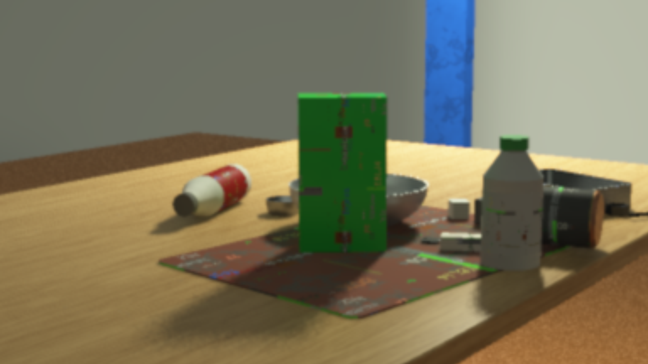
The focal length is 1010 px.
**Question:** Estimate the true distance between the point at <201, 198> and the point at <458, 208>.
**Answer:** About 328 mm

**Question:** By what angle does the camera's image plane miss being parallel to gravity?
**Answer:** About 10 deg

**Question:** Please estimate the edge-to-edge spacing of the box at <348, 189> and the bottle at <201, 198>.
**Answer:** About 168 mm

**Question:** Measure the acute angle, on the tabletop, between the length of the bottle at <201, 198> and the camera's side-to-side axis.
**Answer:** About 73 deg

